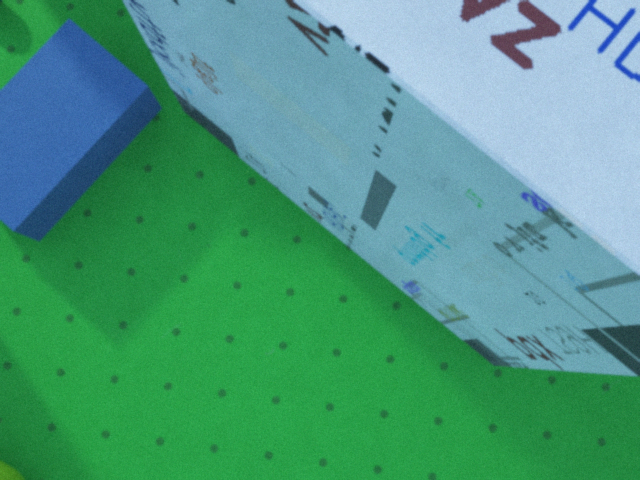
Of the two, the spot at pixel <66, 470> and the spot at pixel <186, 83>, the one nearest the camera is the spot at pixel <186, 83>.
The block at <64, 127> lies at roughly 319 millimetres from the camera.
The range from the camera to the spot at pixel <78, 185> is 335 millimetres.
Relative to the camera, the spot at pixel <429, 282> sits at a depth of 276 millimetres.
